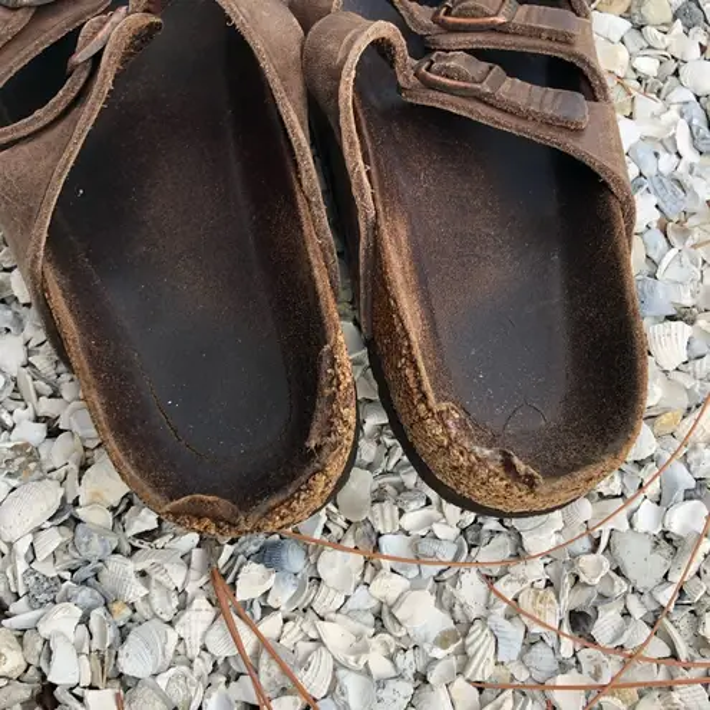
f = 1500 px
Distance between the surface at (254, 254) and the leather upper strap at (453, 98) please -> 0.083 meters.
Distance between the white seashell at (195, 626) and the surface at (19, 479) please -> 0.077 meters.
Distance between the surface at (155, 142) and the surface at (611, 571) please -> 0.211 meters.
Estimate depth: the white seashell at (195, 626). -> 0.497 meters.
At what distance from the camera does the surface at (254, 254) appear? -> 0.485 meters.
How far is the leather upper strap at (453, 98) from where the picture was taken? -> 0.452 meters.
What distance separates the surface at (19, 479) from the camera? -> 0.503 meters.
